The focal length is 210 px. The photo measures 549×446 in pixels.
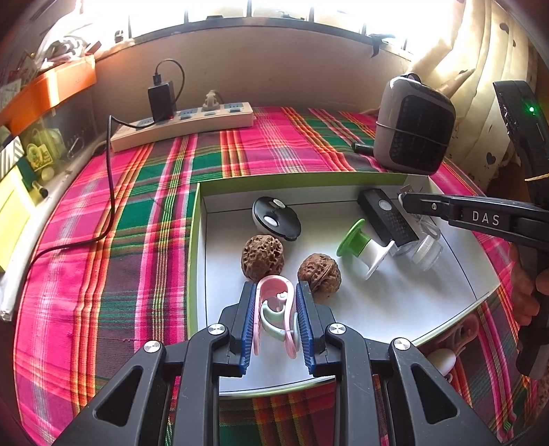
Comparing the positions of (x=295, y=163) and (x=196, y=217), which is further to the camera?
(x=295, y=163)

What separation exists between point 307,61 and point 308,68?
0.019m

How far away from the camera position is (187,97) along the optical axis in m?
0.395

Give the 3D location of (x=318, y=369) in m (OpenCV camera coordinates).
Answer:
(0.016, 0.052, 0.062)

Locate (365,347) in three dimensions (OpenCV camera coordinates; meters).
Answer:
(0.033, 0.045, 0.063)

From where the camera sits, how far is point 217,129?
315 millimetres

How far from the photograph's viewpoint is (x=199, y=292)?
11.6 cm

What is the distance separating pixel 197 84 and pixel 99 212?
360 millimetres

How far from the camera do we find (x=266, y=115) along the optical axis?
1.226 ft

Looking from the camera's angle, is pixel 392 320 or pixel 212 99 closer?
pixel 392 320

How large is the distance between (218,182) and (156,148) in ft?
0.651

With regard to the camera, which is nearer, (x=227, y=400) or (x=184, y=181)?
(x=227, y=400)

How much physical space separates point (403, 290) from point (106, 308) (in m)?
0.228

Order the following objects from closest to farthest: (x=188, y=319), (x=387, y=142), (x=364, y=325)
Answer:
(x=188, y=319), (x=364, y=325), (x=387, y=142)

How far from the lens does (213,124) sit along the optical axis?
30.7 centimetres

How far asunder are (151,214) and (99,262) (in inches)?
2.75

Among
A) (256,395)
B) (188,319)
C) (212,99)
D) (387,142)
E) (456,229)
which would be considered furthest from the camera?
(212,99)

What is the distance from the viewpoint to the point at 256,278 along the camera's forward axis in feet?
0.411

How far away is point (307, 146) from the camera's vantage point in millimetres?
286

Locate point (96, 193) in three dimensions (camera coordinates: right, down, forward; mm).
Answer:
(-227, -41, 202)

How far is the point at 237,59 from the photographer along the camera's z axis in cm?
36.2

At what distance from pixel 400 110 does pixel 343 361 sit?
26.3 cm

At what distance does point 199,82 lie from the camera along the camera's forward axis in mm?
380
